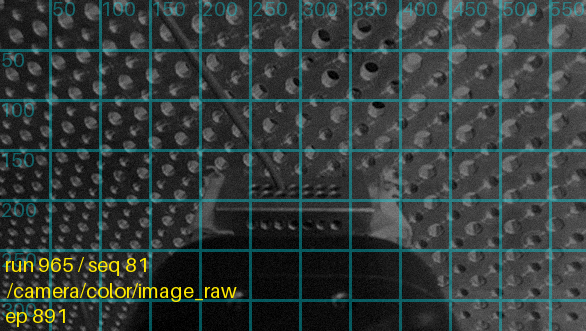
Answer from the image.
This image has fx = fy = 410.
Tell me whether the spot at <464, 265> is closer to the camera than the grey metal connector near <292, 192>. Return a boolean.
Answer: False
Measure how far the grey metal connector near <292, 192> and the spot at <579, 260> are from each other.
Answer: Roughly 7.8 inches.
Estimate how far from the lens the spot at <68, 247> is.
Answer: Roughly 13.6 inches.
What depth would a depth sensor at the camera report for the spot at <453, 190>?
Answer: Roughly 8.9 inches.
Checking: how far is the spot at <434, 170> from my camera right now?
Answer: Roughly 8.8 inches.
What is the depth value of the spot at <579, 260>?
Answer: Roughly 9.0 inches.
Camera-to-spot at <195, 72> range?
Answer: Roughly 9.0 inches.
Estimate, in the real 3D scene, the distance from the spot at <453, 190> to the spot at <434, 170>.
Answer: Roughly 0.6 inches.
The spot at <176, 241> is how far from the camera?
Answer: Roughly 12.2 inches.
